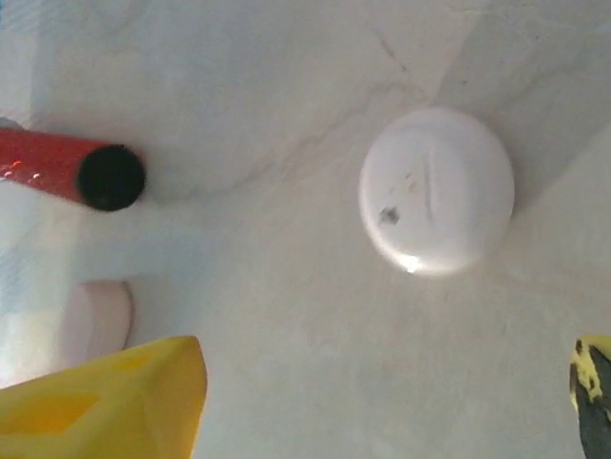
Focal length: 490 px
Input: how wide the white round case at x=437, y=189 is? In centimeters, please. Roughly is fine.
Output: About 5 cm across.
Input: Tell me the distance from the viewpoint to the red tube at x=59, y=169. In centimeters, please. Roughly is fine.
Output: I'd say 27 cm.
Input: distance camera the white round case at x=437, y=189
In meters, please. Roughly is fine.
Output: Depth: 0.14 m.
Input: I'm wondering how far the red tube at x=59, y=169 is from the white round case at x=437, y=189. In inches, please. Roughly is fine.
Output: Roughly 9 in.
